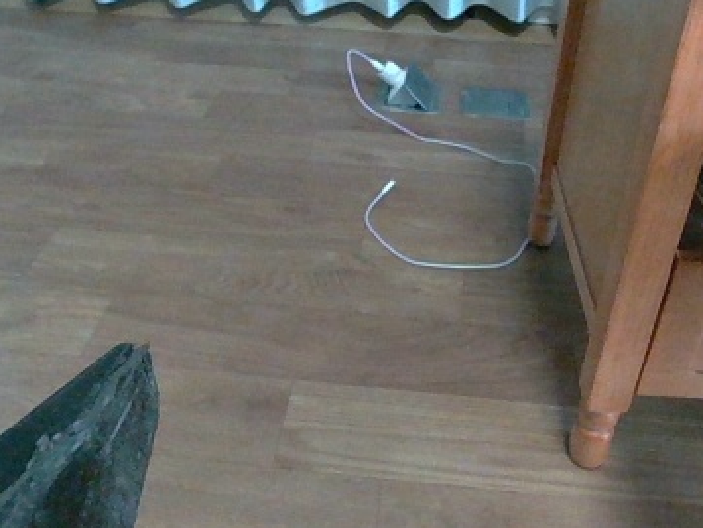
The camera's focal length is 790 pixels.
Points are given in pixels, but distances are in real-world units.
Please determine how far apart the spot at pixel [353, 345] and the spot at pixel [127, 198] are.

42.9 centimeters

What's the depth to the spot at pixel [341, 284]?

About 96.6 centimeters from the camera.

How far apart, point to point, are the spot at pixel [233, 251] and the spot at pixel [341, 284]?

approx 15.3 centimeters

